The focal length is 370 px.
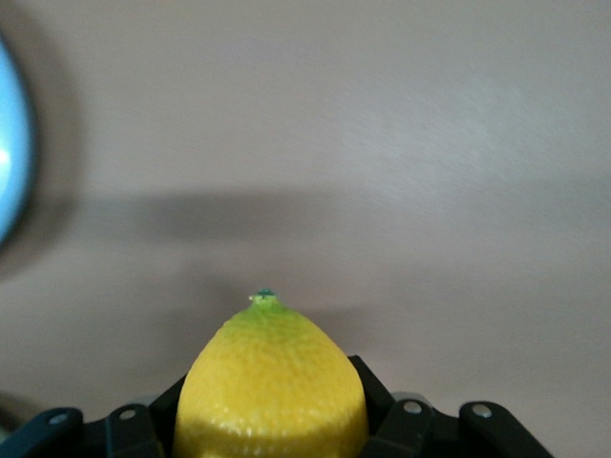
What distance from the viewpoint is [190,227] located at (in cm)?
22.8

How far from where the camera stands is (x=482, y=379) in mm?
235

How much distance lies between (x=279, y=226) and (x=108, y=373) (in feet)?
0.498

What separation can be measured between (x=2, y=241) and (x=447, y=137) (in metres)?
0.283

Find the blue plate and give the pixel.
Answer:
(12, 143)

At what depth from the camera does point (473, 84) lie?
211mm

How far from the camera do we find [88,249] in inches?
9.13

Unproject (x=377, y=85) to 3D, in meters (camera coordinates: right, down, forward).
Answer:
(0.040, -0.084, 0.213)

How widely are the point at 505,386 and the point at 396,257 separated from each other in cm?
11.2

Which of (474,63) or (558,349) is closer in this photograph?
(474,63)

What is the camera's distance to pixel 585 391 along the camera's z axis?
0.234 metres

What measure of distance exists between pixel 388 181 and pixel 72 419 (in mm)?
183

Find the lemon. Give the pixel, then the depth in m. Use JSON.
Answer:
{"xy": [270, 389], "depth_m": 0.092}

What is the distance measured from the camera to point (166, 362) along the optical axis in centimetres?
24.0

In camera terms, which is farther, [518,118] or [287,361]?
[518,118]

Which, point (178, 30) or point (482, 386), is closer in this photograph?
point (178, 30)

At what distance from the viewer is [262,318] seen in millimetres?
114

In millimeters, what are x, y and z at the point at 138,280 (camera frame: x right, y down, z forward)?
(-107, 31, 233)

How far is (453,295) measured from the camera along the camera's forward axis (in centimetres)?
22.8
